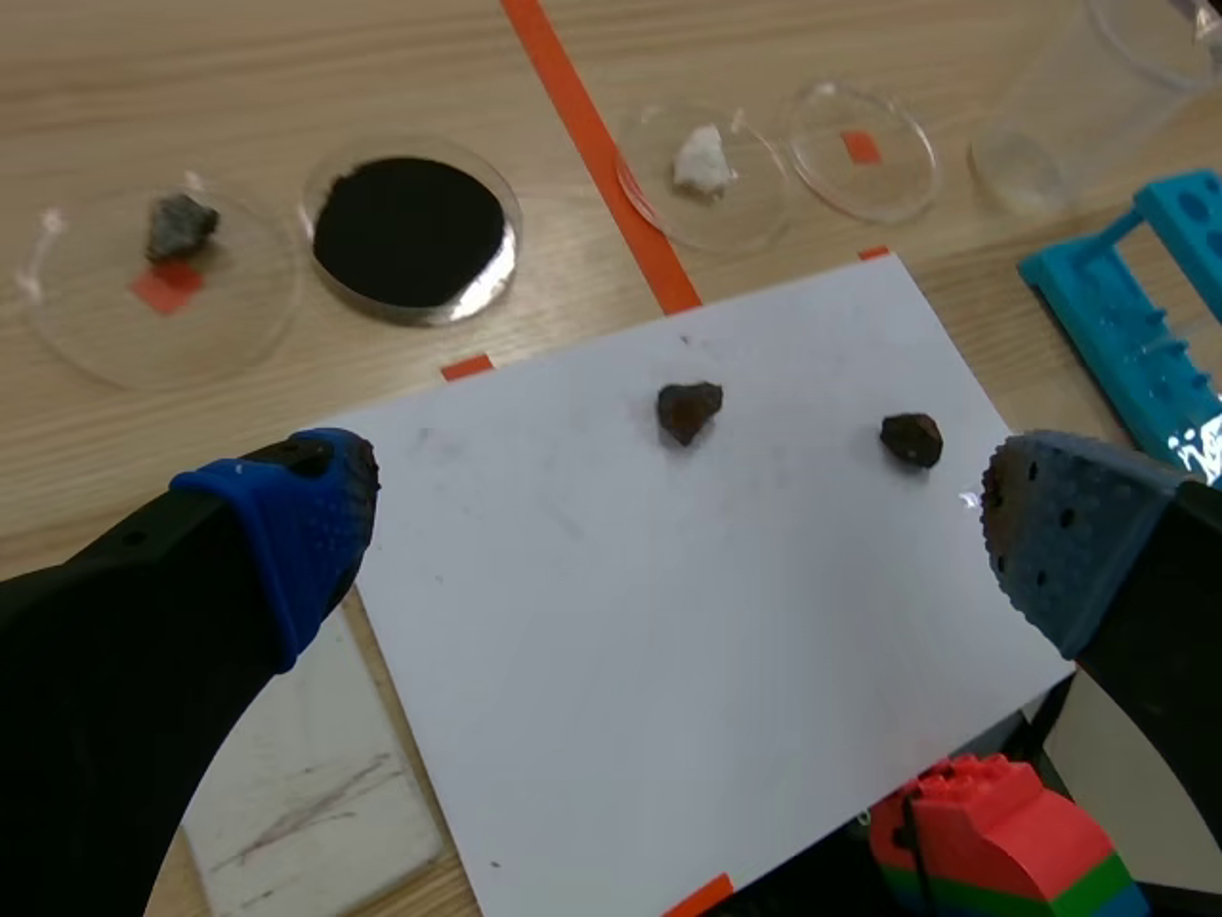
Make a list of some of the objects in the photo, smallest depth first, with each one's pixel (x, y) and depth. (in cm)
red toy block: [991, 824], 24.3 cm
dark brown rock: [180, 226], 26.7 cm
clear petri dish: [86, 283], 26.9 cm
white paper sheet: [657, 610], 27.9 cm
dark brown rock: [684, 411], 29.7 cm
black powder dish: [415, 230], 30.9 cm
clear petri dish: [491, 283], 31.0 cm
dark brown rock: [913, 438], 31.9 cm
clear plastic cup: [1121, 69], 33.7 cm
white rock: [701, 167], 34.9 cm
clear petri dish: [753, 211], 36.4 cm
blue plastic rack: [1171, 407], 36.9 cm
clear petri dish: [862, 151], 40.0 cm

